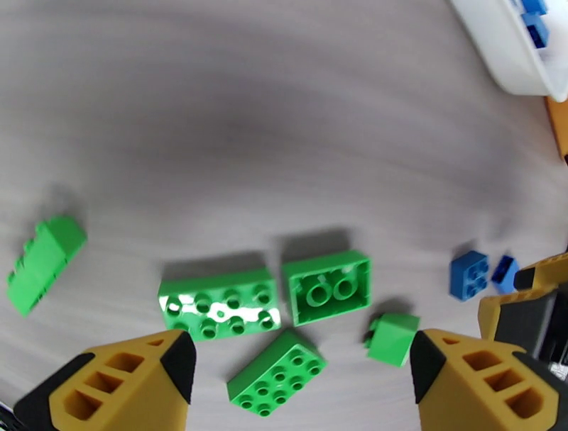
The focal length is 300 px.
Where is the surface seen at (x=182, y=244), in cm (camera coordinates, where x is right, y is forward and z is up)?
(-6.0, 15.3, -1.9)

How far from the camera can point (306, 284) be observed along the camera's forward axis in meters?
0.158

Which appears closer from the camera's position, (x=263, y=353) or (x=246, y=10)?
(x=246, y=10)

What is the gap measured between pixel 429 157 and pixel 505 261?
155mm

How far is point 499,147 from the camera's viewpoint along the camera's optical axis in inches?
8.55

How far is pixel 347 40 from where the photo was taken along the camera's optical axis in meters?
0.161

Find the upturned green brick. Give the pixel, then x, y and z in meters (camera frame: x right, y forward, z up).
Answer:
(329, 288), at (0.019, 0.160, -0.044)

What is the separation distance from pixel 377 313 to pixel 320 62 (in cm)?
17.2

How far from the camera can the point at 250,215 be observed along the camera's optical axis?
0.530ft

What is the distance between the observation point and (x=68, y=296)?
0.440ft

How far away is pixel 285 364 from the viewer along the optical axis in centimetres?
16.4

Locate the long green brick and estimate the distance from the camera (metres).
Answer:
(219, 305), 0.145 metres

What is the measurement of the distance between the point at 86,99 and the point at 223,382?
197 millimetres

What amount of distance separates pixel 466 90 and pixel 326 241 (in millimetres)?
167

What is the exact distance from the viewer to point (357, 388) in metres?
0.210

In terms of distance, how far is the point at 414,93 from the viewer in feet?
0.592

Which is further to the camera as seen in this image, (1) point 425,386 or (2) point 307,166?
(2) point 307,166

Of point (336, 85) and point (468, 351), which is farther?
point (336, 85)

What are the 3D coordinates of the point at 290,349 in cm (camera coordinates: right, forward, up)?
(-0.2, 16.1, -8.3)
